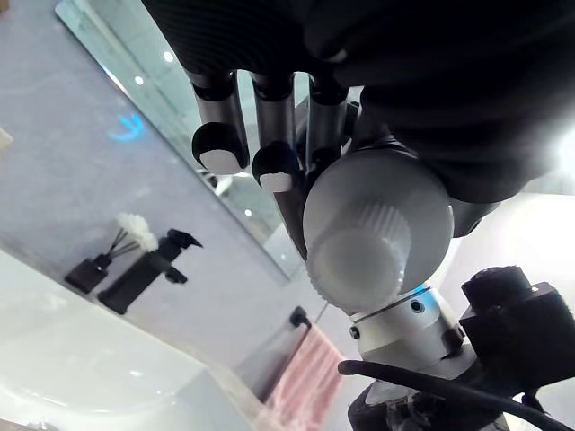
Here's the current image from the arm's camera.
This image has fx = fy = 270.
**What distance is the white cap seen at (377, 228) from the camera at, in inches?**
Roughly 3.2 inches from the viewpoint.

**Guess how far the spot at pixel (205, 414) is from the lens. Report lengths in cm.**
The camera is 46.9 centimeters from the spot at pixel (205, 414).

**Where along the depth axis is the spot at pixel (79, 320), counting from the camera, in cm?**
It's about 38.4 centimeters away.

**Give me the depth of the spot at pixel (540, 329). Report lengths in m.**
It's about 0.092 meters away.

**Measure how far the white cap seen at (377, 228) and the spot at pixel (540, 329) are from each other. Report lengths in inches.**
The distance is about 2.7 inches.

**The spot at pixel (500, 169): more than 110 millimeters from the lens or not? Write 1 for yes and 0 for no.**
0

